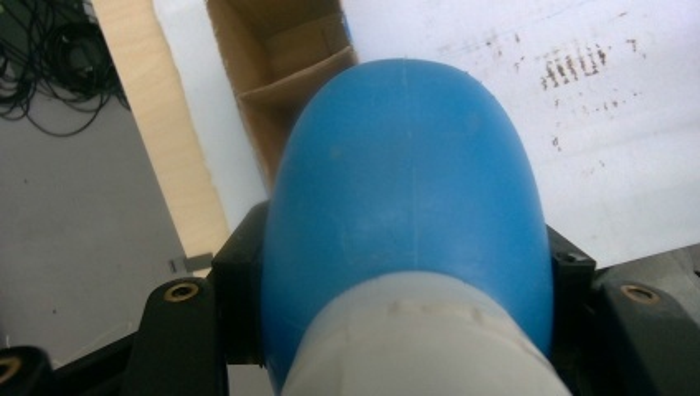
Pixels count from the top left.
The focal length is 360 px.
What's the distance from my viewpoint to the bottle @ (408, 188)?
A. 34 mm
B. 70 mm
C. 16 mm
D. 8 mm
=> B.
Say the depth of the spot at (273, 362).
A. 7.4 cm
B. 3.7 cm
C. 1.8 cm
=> A.
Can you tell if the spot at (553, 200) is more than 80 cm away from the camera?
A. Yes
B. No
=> B.
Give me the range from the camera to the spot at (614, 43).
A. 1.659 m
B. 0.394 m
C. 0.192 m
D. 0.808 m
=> B.
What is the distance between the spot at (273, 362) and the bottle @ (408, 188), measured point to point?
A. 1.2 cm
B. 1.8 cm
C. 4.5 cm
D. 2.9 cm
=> C.
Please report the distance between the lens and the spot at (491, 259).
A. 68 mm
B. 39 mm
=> A.
